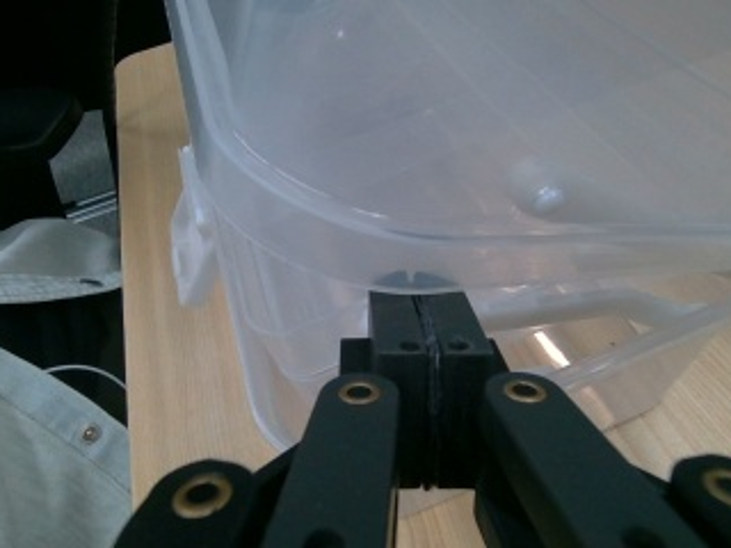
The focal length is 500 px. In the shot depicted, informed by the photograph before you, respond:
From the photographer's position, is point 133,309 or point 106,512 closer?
point 106,512

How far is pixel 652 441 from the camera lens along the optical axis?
22.5 cm

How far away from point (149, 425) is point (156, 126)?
0.30 m

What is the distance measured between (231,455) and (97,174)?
1.37 metres

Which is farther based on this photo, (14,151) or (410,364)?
(14,151)

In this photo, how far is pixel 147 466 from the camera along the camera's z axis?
256 mm

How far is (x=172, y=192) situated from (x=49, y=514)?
23.6 cm

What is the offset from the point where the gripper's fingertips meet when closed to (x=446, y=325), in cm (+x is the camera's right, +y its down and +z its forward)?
(0.4, 0.2, -2.6)

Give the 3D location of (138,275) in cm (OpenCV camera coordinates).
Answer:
(-15.8, 0.1, 34.7)

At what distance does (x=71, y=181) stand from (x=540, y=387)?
1.60 meters

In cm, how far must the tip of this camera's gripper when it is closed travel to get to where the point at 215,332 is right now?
21.8

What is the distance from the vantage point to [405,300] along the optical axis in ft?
0.33

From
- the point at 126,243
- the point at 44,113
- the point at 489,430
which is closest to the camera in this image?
the point at 489,430

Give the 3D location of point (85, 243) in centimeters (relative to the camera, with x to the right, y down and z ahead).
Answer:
(-24.1, -2.6, 42.7)

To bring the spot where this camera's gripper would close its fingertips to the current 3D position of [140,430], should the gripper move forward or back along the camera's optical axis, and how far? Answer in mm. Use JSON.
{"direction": "forward", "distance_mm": 157}

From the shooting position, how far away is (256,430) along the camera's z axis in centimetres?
25.8

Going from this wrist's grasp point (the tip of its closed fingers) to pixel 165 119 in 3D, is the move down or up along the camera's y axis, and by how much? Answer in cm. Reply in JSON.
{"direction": "up", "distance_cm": 15.1}

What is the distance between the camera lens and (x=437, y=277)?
0.362 ft

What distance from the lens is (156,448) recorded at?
26.1cm

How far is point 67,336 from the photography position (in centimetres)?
31.9

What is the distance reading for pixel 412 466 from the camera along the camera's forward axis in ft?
0.26

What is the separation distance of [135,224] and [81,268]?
0.179 ft

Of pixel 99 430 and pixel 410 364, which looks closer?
pixel 410 364

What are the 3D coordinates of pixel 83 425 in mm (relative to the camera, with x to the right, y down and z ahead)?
(-161, 87, 282)

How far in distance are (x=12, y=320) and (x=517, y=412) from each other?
1.088ft

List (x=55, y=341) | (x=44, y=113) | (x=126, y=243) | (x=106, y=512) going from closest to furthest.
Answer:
(x=106, y=512)
(x=55, y=341)
(x=126, y=243)
(x=44, y=113)

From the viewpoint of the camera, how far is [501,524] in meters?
0.07
